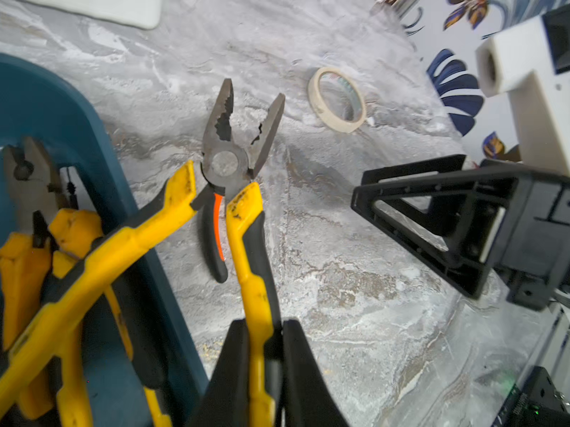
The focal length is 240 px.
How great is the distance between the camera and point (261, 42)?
0.306 metres

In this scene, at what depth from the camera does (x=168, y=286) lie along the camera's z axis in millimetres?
118

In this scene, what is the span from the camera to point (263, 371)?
72 millimetres

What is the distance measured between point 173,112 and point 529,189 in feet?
0.835

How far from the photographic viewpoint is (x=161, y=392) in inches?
5.41

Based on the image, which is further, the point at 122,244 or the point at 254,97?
the point at 254,97

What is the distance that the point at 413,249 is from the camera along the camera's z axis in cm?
16.6

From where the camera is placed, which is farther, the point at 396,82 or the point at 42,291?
the point at 396,82

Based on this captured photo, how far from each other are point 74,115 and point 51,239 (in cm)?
7.3

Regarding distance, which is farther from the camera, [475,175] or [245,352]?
[475,175]

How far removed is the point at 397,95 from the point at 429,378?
413mm

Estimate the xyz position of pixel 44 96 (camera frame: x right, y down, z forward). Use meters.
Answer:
(-0.142, -0.065, 0.127)

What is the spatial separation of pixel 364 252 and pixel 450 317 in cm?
15.6

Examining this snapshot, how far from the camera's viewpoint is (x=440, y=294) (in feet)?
1.114

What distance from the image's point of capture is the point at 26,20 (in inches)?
6.69

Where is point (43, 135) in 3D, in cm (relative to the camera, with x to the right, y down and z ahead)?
(-16.7, -5.0, 15.0)

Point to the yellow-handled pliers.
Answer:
[243,228]

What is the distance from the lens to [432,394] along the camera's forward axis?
0.282m

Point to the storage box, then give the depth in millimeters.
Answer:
[40,93], 125 millimeters
